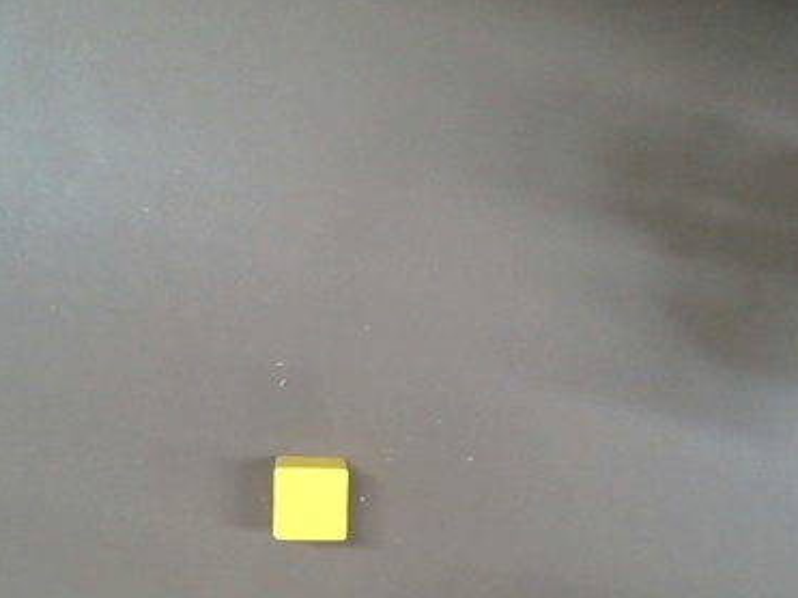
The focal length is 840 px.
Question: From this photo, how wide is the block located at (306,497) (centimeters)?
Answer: Best guess: 4.9 centimeters.

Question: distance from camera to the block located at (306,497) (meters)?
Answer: Roughly 0.556 meters.

